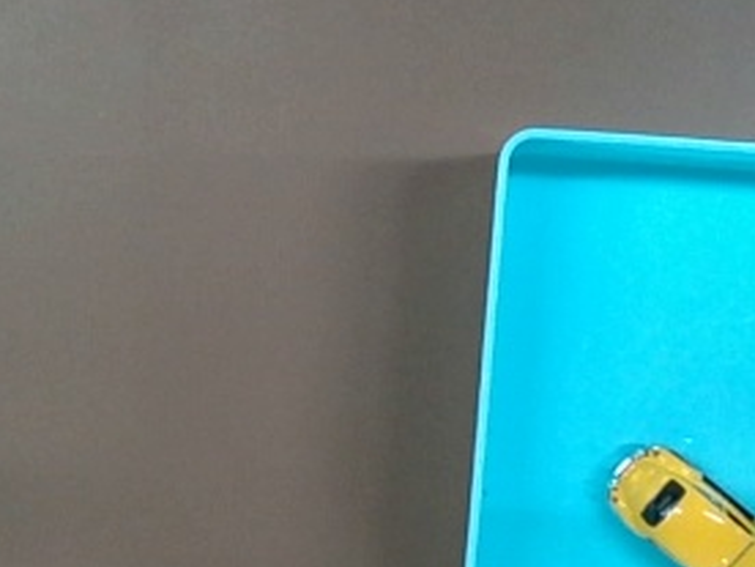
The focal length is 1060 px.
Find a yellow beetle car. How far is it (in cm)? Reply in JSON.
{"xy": [666, 499], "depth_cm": 54.4}
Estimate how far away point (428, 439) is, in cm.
57.4
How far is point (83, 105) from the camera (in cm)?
55.2
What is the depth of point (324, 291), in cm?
56.4
